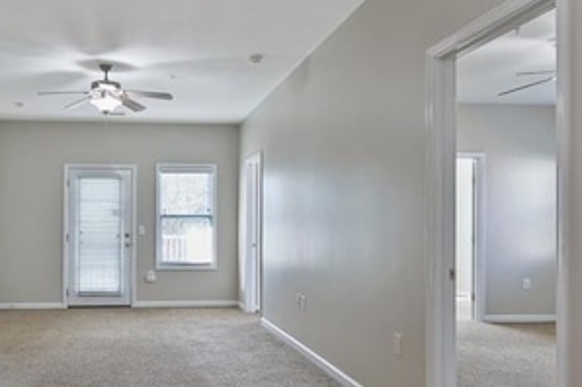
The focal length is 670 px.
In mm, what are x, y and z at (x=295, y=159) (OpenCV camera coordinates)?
(24, -296, 6171)

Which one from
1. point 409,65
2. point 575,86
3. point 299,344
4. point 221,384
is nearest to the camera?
point 575,86

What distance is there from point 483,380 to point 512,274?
352cm

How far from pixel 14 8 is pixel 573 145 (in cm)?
353

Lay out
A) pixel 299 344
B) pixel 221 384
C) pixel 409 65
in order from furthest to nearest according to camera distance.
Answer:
1. pixel 299 344
2. pixel 221 384
3. pixel 409 65

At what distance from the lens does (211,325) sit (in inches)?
292

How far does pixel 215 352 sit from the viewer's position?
5.81 meters

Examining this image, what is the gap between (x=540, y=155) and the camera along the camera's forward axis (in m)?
8.54

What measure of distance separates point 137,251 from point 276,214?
9.36 feet

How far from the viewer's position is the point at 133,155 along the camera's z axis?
9081 millimetres

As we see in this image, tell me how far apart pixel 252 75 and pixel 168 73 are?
0.79m

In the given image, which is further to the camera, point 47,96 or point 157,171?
point 157,171

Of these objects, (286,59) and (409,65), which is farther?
(286,59)

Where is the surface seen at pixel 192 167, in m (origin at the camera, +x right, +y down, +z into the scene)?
(-1.38, -0.36, 9.25)

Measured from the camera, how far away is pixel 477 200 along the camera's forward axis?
834 cm

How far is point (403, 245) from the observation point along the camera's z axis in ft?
12.3

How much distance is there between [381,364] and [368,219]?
891 millimetres

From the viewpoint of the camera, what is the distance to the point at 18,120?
8712mm

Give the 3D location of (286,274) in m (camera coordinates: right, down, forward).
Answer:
(-0.06, 0.79, 6.52)

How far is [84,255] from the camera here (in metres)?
8.87

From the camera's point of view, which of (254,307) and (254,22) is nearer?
(254,22)

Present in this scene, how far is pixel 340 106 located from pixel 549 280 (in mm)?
4636

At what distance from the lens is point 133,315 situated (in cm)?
812
